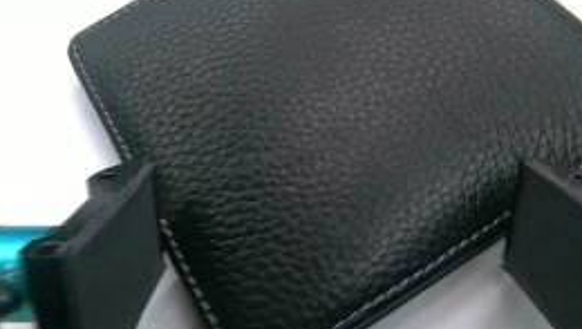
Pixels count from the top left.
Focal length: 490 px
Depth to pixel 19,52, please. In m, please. Roughly 0.142 metres from the viewpoint.
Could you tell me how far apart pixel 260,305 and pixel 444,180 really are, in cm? Around 4.2 centimetres, point to point.
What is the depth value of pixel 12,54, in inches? Somewhere near 5.6 inches.
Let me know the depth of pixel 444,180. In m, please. It's roughly 0.095 metres from the lens.
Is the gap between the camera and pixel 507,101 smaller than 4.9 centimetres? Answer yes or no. no
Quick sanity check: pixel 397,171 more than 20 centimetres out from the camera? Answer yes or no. no
